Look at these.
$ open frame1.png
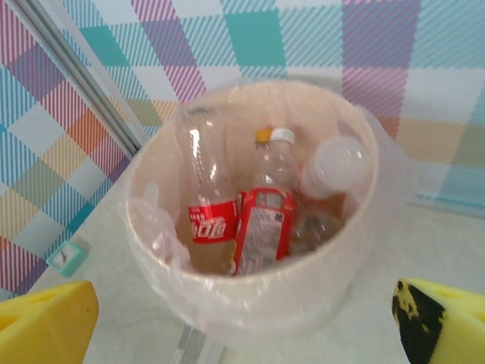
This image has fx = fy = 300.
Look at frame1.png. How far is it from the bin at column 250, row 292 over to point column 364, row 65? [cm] 35.8 cm
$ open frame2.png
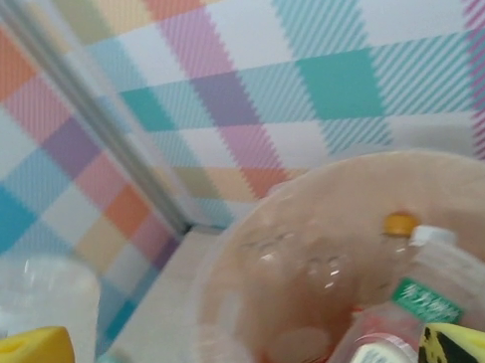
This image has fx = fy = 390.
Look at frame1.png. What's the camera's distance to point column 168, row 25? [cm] 50.6 cm
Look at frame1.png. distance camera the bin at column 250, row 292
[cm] 22.7 cm
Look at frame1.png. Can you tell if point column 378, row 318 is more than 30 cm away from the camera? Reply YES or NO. YES
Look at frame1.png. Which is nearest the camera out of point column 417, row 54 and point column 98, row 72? Point column 417, row 54
